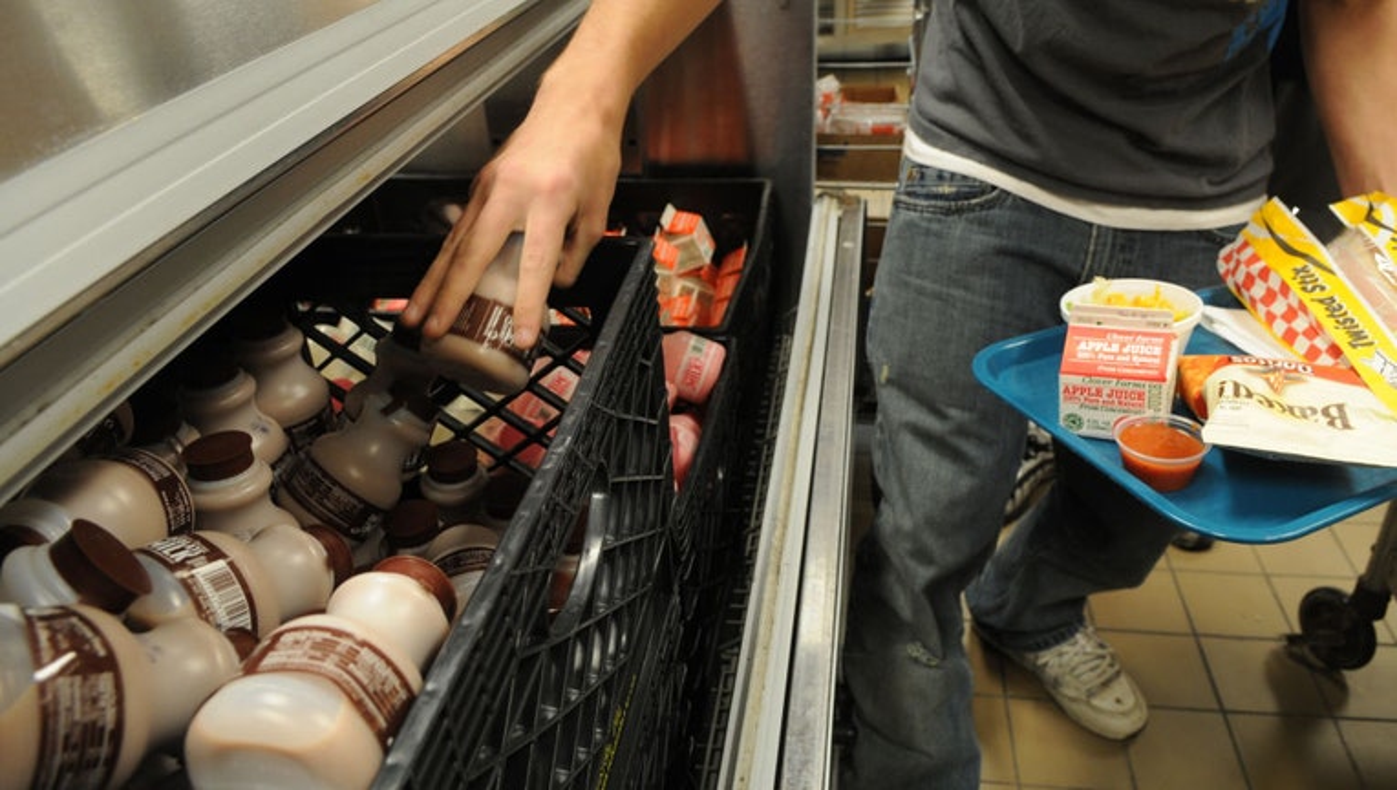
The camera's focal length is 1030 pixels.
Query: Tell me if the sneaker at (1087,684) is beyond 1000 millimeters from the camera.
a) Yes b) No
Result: a
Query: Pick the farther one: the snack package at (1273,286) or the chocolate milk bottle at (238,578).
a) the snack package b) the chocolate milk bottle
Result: a
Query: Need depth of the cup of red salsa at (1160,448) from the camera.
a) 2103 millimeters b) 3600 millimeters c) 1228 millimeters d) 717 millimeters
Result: d
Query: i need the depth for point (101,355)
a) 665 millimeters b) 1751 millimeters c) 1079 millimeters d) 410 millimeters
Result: d
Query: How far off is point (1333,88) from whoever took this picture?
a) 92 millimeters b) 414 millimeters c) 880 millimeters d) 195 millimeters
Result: c
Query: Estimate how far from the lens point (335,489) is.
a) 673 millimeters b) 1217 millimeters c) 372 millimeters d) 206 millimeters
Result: a
